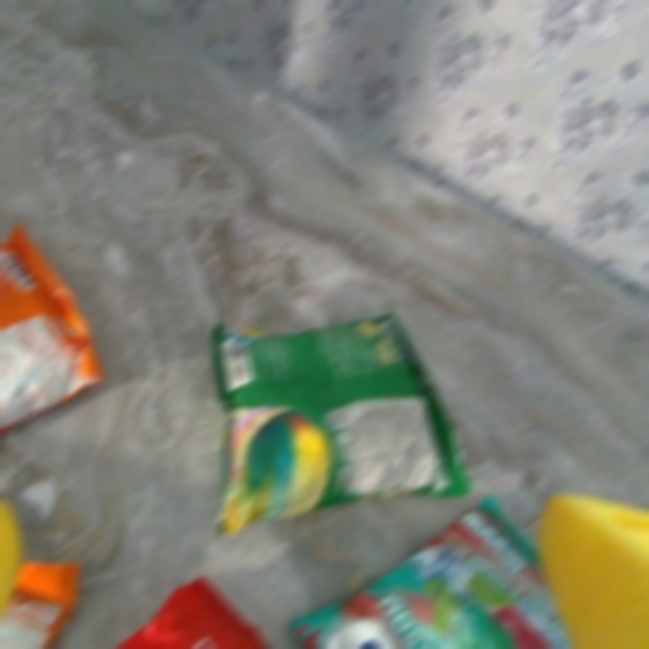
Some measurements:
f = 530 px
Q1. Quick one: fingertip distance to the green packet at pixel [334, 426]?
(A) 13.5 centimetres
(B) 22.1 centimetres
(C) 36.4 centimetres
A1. (B)

